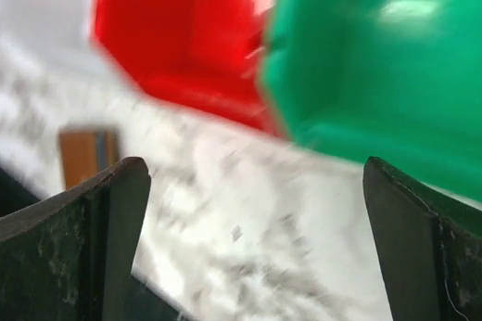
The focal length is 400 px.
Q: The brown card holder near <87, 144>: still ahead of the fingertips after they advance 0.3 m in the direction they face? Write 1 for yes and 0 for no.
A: 0
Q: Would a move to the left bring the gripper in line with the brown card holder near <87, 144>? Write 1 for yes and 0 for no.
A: 1
